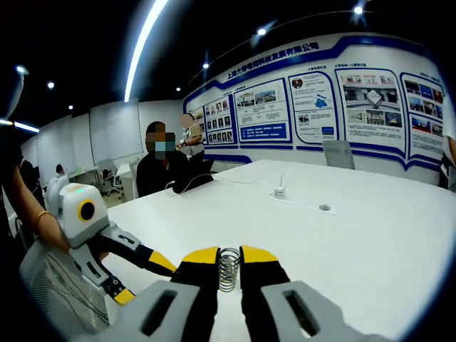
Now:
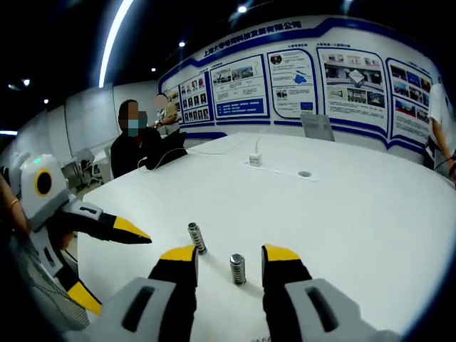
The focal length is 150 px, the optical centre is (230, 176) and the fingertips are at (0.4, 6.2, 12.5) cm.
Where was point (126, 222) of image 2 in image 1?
[161, 257]
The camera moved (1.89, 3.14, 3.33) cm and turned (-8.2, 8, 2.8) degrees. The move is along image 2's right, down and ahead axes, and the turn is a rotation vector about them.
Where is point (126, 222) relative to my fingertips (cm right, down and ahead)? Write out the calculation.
Same point in image 1: (161, 257)
Lens distortion: too large to triangulate
Depth by eye ≈ 13.7 cm
Right of the camera ≈ -12.1 cm
Down from the camera ≈ 5.4 cm
Offset = (right, down, depth) − fingertips = (-12.1, 5.4, 13.7) − (0.4, 6.2, 12.5) = (-12.5, -0.8, 1.2) cm
Would closing now pinch that exact spot? no
